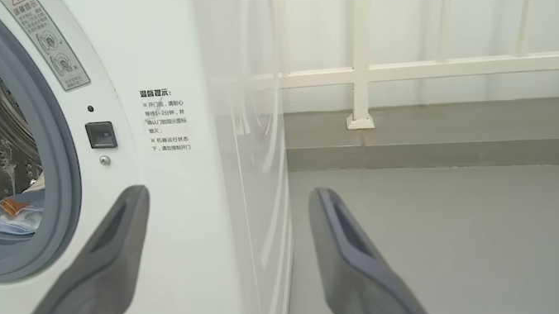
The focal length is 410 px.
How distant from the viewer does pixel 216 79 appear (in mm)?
270

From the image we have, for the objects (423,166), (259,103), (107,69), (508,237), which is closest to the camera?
(107,69)

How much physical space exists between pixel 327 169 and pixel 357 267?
101.2 cm

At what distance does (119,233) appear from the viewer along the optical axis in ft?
0.27

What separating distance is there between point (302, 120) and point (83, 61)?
934 millimetres

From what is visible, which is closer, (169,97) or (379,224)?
(169,97)

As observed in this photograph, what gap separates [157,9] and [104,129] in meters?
0.11

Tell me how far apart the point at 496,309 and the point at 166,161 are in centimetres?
63.3

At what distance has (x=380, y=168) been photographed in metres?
1.07

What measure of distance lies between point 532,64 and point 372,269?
3.734ft

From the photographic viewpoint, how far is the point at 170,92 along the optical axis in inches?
10.08

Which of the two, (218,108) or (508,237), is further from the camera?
(508,237)

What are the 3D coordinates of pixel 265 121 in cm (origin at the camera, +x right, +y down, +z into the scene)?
(-1.6, -3.9, 46.3)

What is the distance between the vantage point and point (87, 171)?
31.4 cm

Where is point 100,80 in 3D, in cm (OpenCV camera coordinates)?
(-12.7, -5.4, 27.3)

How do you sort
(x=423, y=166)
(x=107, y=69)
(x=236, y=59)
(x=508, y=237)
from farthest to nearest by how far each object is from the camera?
(x=423, y=166) > (x=508, y=237) > (x=236, y=59) > (x=107, y=69)

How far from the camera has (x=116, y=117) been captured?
0.29 meters

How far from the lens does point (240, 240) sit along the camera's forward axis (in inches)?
13.12

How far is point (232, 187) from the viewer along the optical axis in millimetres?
312

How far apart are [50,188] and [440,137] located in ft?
3.06

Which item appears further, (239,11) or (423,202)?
(423,202)

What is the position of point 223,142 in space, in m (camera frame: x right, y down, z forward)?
(-0.039, -0.010, 0.286)

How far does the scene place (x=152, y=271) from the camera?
0.34 meters
